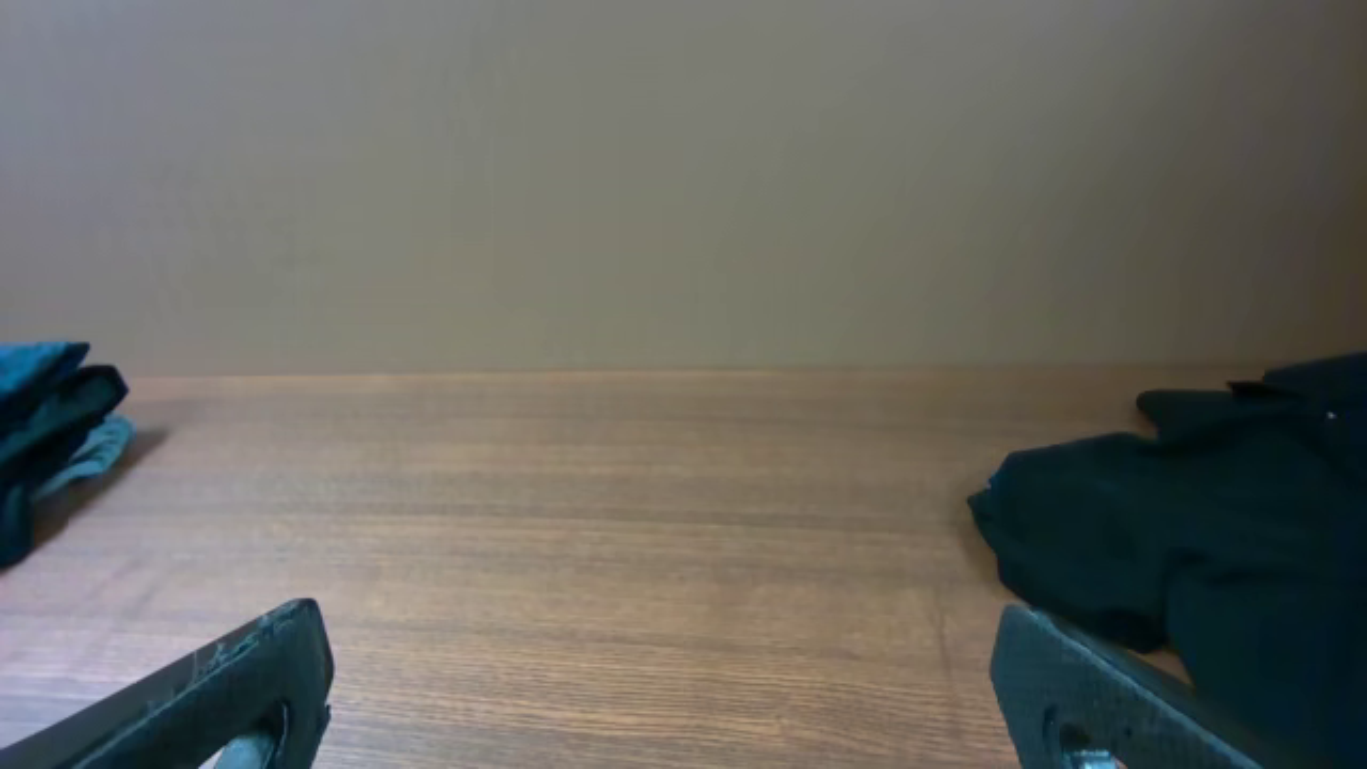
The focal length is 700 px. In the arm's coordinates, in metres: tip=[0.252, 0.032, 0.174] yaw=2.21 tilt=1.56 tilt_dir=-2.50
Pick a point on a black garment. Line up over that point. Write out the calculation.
Black garment: pixel (1180, 537)
Where the gripper would land: below the image
Error right in the image ≈ 0.244 m
Error up in the image ≈ 0.213 m
Image right, in the arm's axes = (cos(yaw), sin(yaw)) = (cos(2.21), sin(2.21)) = (-0.597, 0.803)
Image up, in the arm's axes = (-sin(yaw), cos(yaw)) = (-0.803, -0.597)
Move = error right * image right + error up * image up = 0.244 * (-0.597, 0.803) + 0.213 * (-0.803, -0.597) = (-0.317, 0.069) m
Goal = tip + move = (0.252, 0.032) + (-0.317, 0.069) = (-0.065, 0.101) m
Length of the move = sqrt((-0.317)^2 + 0.069^2) = 0.324 m
Lined up before the move (within 0.02 m)? 0.324 >= 0.02, so no
